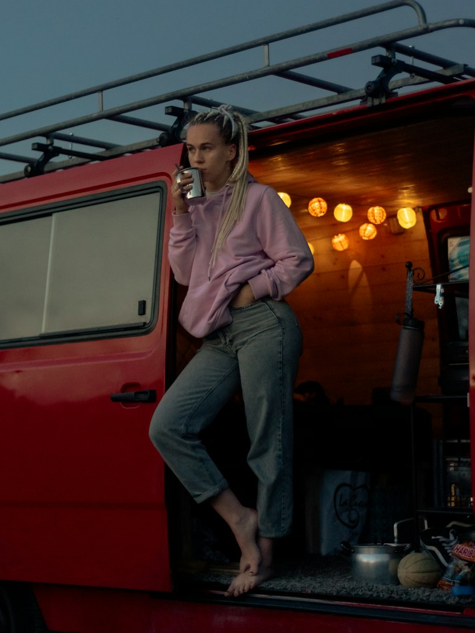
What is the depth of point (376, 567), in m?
4.461
